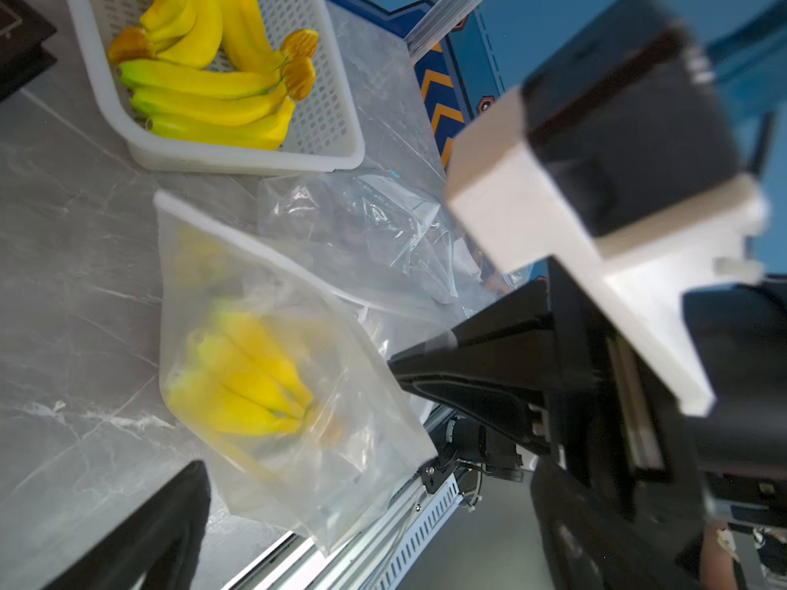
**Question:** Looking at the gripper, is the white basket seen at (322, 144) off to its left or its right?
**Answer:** left

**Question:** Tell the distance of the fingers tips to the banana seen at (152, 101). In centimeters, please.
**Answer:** 35.4 centimeters

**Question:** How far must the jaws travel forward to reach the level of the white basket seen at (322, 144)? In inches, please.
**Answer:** 16.3 inches

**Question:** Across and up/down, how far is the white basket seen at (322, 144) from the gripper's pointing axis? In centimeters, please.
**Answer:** left: 6.7 centimeters, then up: 5.1 centimeters

